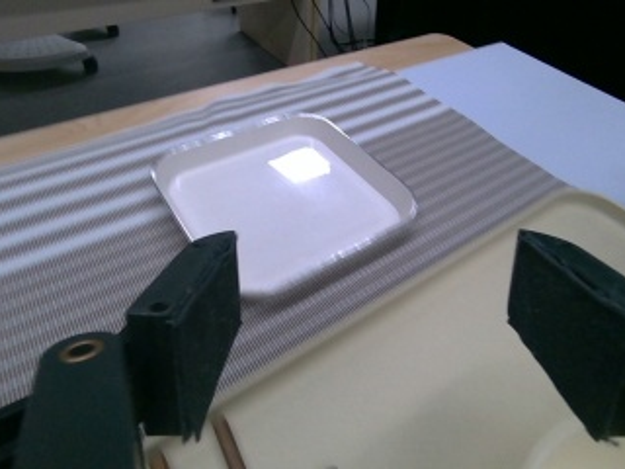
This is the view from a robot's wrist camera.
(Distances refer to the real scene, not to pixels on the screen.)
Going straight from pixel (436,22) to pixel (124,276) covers one hundred forty-three centimetres.
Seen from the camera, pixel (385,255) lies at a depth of twenty-eight centimetres.
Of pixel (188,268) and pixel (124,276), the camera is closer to pixel (188,268).
